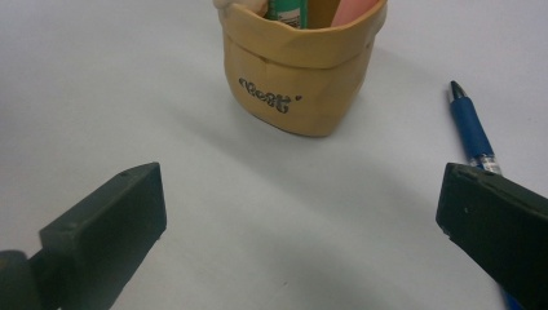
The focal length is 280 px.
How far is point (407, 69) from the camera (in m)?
0.19
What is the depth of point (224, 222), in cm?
15.0
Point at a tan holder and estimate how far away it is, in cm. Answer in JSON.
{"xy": [295, 69], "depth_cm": 12.2}
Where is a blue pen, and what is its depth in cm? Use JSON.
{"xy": [480, 154], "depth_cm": 14.7}
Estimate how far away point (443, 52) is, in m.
0.19
